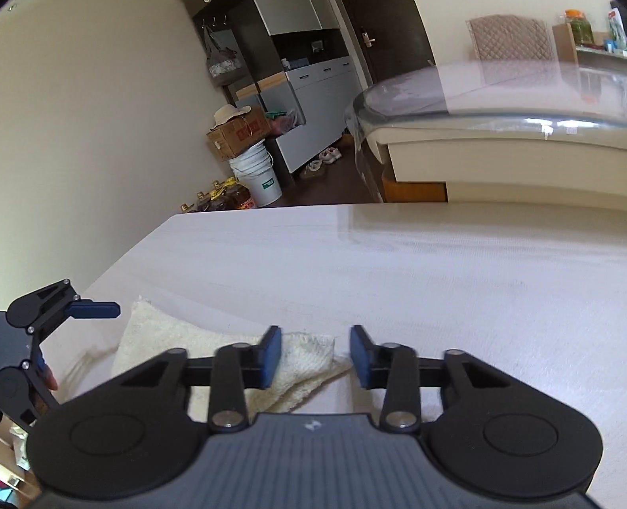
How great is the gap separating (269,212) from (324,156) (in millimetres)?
2192

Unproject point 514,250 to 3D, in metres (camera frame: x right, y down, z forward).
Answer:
(0.151, -0.005, 0.184)

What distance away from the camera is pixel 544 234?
18.2 cm

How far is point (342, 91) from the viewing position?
2660 millimetres

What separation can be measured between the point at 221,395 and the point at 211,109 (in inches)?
94.11

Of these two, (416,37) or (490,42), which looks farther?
(416,37)

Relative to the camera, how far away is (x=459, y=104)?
0.713ft

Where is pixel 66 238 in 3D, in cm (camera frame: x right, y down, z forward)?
(-148.9, -11.2, 131.9)

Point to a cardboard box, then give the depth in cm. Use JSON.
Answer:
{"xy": [237, 135], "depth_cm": 190.3}

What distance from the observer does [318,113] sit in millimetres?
2424

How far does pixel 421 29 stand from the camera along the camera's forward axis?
2.17m

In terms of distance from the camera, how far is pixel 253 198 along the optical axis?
83.59 inches

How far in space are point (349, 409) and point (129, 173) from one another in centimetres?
199.7

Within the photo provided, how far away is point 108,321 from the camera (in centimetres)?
32.2

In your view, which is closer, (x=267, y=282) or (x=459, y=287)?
(x=459, y=287)

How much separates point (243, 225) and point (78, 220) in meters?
1.66

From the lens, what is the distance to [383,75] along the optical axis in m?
2.80

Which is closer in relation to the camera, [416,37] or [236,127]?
[236,127]

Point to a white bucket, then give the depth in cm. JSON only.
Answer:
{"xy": [257, 175], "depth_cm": 206.1}
